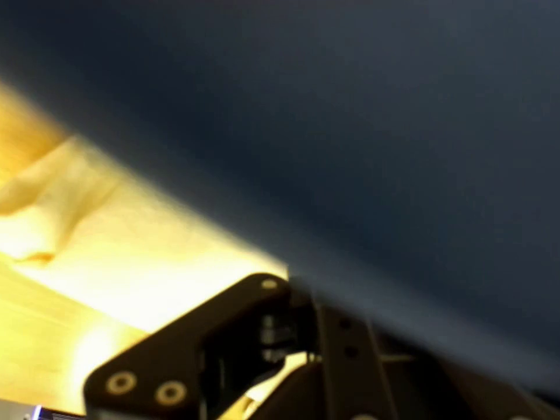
- Depth to point (167, 402), please. In centimetres, please. Just the number.
= 8.3
- Identify the one closer to the camera: point (9, 361) or point (234, 398).
= point (234, 398)
- Estimate depth: point (28, 136). In centimetres, please. Just the number.
= 13.3
